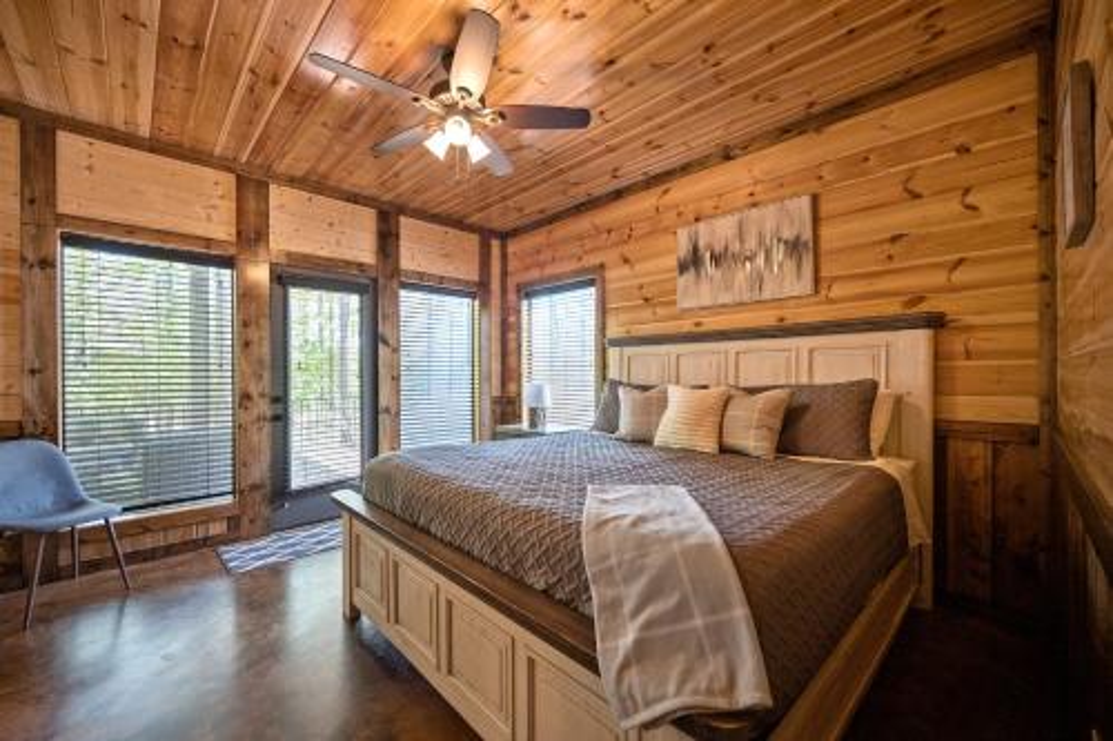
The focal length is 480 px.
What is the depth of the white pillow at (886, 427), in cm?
243.4
